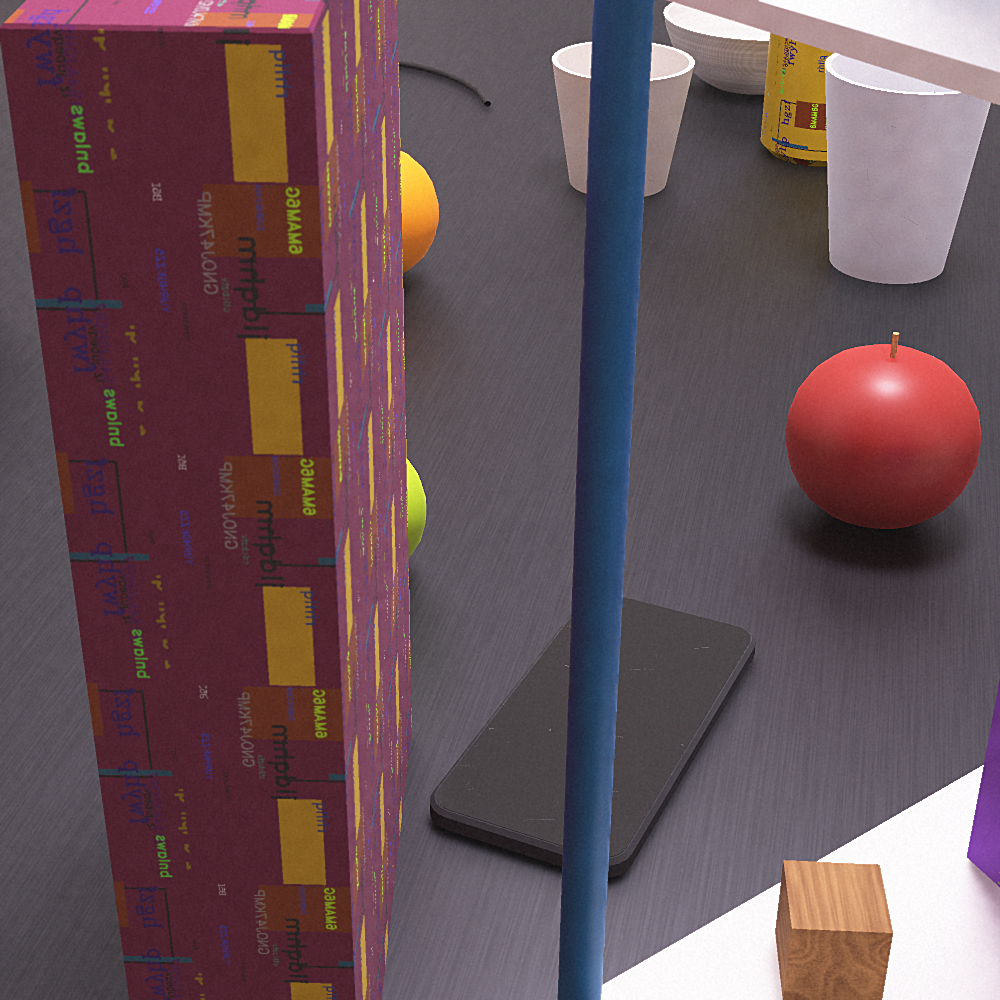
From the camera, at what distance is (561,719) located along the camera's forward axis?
604 mm

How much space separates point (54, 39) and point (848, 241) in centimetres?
70.3

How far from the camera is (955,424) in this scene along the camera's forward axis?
2.274 ft

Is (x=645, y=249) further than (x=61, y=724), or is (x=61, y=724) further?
(x=645, y=249)

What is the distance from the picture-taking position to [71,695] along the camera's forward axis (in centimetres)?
62.7

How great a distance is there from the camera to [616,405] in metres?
0.396

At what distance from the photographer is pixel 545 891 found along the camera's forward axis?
0.542 m

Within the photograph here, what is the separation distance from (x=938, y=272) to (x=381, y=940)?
59.7 centimetres

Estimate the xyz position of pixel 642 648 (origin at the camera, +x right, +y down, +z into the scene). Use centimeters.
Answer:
(5.2, 5.4, 64.1)

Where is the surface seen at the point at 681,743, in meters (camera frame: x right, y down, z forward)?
(0.061, 0.082, 0.593)

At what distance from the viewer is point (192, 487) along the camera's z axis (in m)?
0.351

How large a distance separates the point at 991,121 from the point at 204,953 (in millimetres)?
956

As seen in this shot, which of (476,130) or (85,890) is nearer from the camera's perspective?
(85,890)

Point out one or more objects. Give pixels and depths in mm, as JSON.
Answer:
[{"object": "phone", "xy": [652, 736], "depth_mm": 596}]

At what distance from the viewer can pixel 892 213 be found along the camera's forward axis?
36.63 inches

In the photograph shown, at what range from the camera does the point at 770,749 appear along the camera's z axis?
23.78 inches

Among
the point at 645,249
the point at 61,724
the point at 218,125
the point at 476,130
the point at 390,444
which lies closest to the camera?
the point at 218,125

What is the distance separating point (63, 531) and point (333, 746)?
0.372 m
